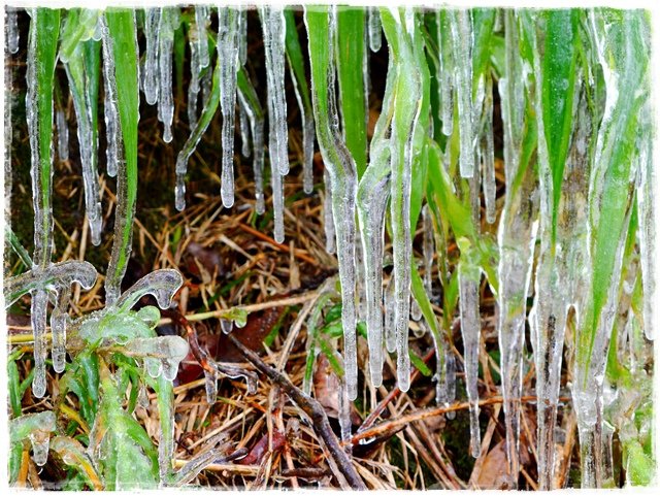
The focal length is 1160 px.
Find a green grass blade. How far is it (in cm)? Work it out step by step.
Pixel: (336, 173)
Endpoints: (318, 9), (355, 396)
Size in pixels = sqrt((355 - 318)^2 + (396 - 9)^2) = 389 px
Real size ≈ 17.6 cm
Depth = focal length * real size / size in pixels = 1160 * 17.6 / 389 = 52.5 cm
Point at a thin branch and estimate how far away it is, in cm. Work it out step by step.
Pixel: (430, 415)
Endpoints: (352, 437), (566, 396)
Size in pixels = sqrt((566 - 352)^2 + (437 - 396)^2) = 218 px
Real size ≈ 11.7 cm
Depth = focal length * real size / size in pixels = 1160 * 11.7 / 218 = 62.3 cm
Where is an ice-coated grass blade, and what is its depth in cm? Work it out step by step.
Pixel: (611, 211)
Endpoints: (586, 484), (627, 13)
Size in pixels = sqrt((627 - 586)^2 + (484 - 13)^2) = 473 px
Real size ≈ 21.7 cm
Depth = focal length * real size / size in pixels = 1160 * 21.7 / 473 = 53.2 cm
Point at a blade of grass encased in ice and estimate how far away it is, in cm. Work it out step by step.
Pixel: (129, 140)
Endpoints: (112, 303), (125, 10)
Size in pixels = sqrt((125 - 112)^2 + (303 - 10)^2) = 293 px
Real size ≈ 13.6 cm
Depth = focal length * real size / size in pixels = 1160 * 13.6 / 293 = 53.8 cm
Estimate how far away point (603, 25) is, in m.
0.54
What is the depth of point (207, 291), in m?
0.70
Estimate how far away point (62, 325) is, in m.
0.54
